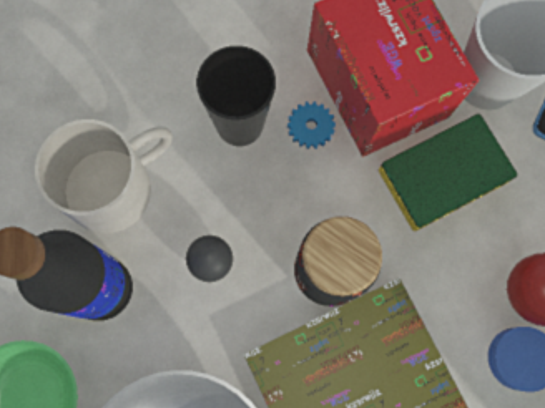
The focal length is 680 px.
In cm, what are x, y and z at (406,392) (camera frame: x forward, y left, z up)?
(59.2, -11.5, -16.3)

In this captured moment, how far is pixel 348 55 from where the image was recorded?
0.57 m

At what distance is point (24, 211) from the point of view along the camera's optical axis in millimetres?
639

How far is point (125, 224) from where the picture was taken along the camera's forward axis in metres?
0.62

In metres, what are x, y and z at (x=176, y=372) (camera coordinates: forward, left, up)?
(0.561, 0.080, -0.139)

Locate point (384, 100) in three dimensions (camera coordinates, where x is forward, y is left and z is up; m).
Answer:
(0.567, -0.093, 0.087)

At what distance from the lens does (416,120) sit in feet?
2.00

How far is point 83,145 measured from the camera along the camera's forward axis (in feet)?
2.03

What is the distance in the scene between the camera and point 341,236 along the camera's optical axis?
0.53m

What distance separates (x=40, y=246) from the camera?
1.344 ft

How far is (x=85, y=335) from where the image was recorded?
0.61 meters

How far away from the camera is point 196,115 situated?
662 mm
